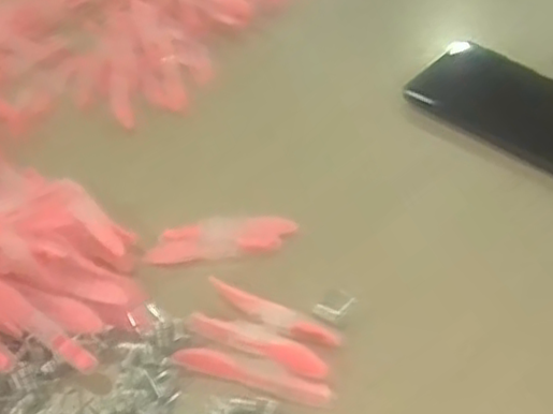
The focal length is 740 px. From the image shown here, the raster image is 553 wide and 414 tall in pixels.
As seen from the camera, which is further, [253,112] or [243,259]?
[253,112]

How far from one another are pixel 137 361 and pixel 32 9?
1.219 ft

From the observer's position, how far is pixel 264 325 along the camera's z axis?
37.7cm

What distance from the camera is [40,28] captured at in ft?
1.970

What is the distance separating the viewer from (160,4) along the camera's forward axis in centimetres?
59.0

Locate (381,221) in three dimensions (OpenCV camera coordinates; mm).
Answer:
(60, 8, 422)

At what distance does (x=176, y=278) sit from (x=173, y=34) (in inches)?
8.99

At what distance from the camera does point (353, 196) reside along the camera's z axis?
44.0 centimetres

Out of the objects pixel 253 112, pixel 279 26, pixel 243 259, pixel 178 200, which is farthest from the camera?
pixel 279 26

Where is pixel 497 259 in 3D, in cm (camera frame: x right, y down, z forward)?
(11.8, 2.8, 39.4)

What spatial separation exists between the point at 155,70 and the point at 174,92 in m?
0.030

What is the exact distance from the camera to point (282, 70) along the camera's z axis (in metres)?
0.531

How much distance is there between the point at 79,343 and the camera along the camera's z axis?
15.06 inches

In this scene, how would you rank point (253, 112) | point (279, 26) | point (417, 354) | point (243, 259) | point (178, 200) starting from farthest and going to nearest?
1. point (279, 26)
2. point (253, 112)
3. point (178, 200)
4. point (243, 259)
5. point (417, 354)

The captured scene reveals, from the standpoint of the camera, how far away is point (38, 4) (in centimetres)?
61.7

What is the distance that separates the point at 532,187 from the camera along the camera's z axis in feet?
1.414

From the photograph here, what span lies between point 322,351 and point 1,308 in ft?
0.537

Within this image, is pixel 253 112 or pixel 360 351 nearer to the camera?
pixel 360 351

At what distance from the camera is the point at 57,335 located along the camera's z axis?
37.2cm

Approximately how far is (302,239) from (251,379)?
95mm

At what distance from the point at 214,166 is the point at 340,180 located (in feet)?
0.271

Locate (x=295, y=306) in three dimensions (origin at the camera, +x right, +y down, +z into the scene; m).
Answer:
(0.010, 0.052, 0.386)

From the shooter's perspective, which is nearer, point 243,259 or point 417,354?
point 417,354
